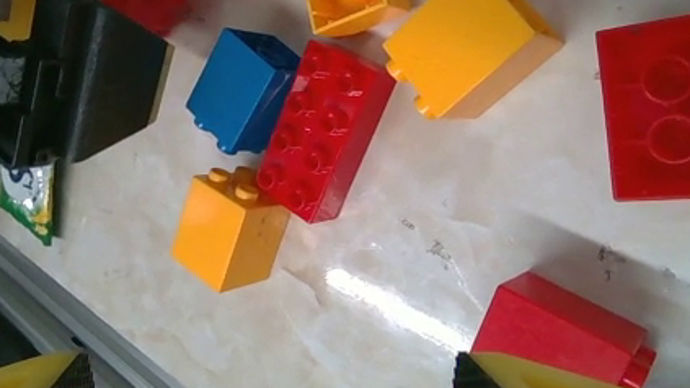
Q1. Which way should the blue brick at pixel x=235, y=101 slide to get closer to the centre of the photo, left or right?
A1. right

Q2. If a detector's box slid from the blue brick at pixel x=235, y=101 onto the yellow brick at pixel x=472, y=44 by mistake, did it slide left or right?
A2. right

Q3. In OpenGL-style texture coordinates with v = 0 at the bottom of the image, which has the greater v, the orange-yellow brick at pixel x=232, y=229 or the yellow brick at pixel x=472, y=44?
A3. the yellow brick

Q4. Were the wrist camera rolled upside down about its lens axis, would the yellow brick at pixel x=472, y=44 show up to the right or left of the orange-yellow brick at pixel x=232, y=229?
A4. left

